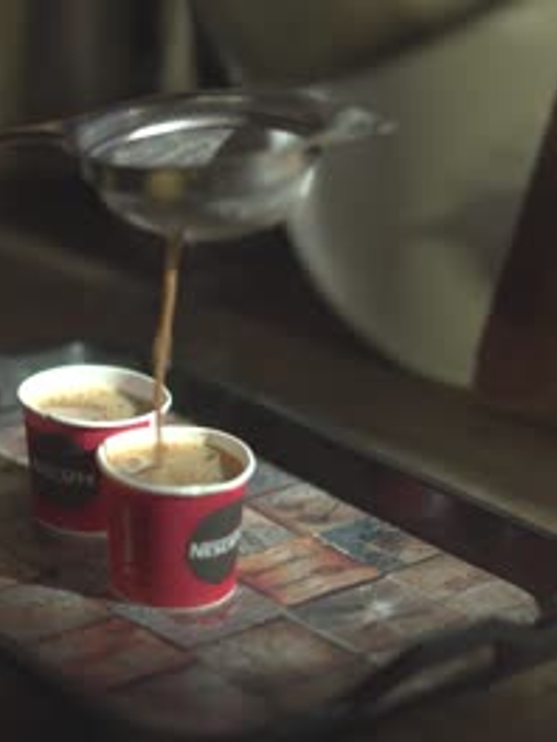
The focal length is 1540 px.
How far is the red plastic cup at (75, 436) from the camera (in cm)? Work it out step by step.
Edge pixels: (84, 363), (84, 534)
True span: about 9.1 cm
Span in pixels = 534 - 363 = 171 px
Distance from the camera = focal length * true span / span in pixels = 1540 * 9.1 / 171 = 82.0 cm
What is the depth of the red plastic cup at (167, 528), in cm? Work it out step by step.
Edge pixels: (176, 424), (176, 609)
True span: about 8.8 cm
Span in pixels = 609 - 424 = 185 px
Distance from the camera = focal length * true span / span in pixels = 1540 * 8.8 / 185 = 73.3 cm
